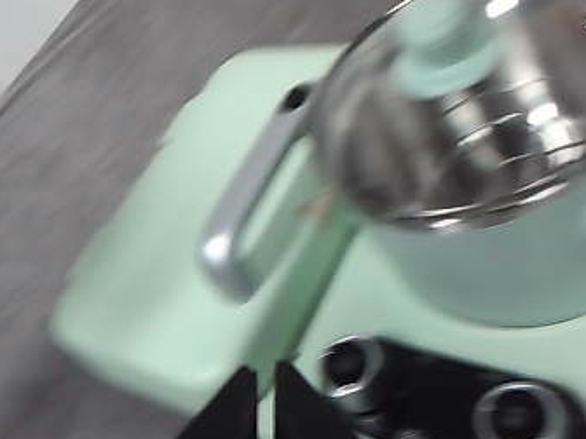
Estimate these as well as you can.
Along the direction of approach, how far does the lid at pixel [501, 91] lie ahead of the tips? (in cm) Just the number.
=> 24.5
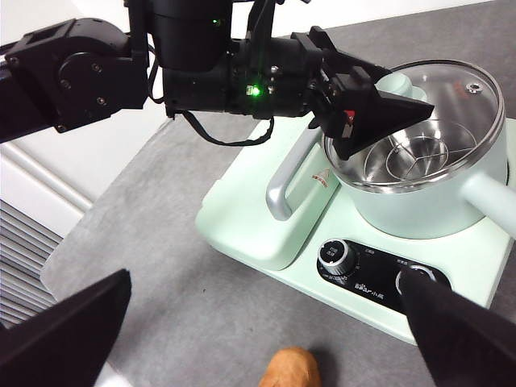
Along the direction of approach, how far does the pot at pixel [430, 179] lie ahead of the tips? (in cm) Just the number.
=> 17.0
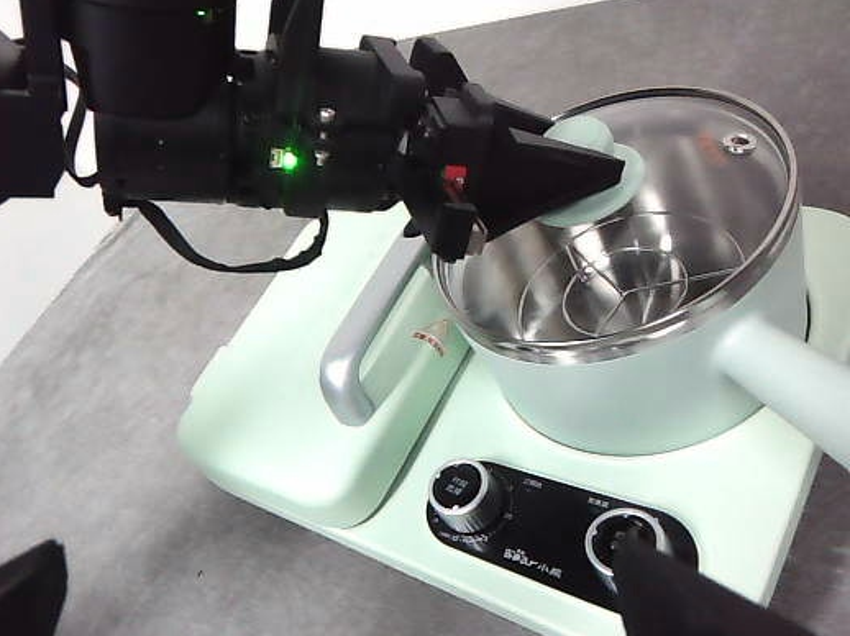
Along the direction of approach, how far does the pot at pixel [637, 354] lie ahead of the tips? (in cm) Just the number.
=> 17.7
